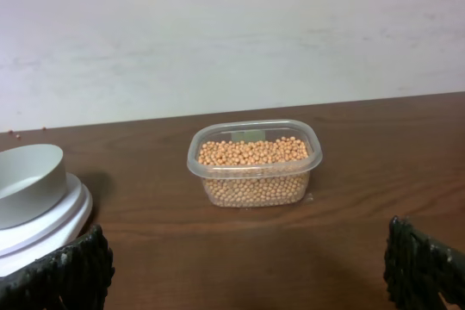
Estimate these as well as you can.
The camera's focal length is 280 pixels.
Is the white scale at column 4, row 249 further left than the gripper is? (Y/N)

Y

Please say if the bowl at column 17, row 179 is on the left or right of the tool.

left

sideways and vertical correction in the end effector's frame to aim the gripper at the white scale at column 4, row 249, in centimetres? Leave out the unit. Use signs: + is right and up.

-24.2, -13.4

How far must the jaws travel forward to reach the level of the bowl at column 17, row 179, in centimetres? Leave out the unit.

23.9

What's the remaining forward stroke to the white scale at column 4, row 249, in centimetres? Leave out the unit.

14.1

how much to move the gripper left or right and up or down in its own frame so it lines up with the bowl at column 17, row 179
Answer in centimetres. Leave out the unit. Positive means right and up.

-29.3, -10.9

